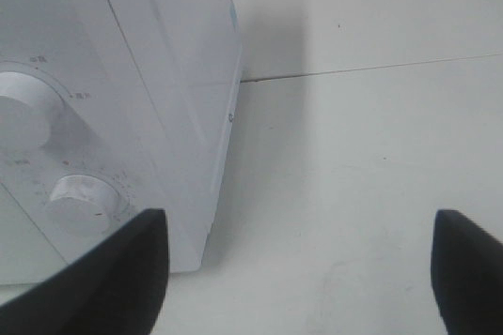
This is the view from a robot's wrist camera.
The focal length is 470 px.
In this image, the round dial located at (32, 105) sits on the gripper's left.
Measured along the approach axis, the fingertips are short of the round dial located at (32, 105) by eleven centimetres.
